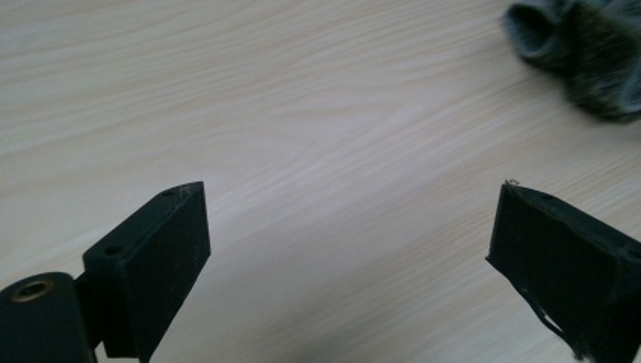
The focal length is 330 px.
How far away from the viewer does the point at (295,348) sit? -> That's 13.1 centimetres.
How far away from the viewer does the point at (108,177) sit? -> That's 16.7 centimetres.
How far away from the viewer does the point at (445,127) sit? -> That's 19.0 centimetres.
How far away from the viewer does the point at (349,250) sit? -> That's 15.2 centimetres.
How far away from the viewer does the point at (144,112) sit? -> That's 18.9 centimetres.
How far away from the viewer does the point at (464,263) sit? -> That's 15.0 centimetres.
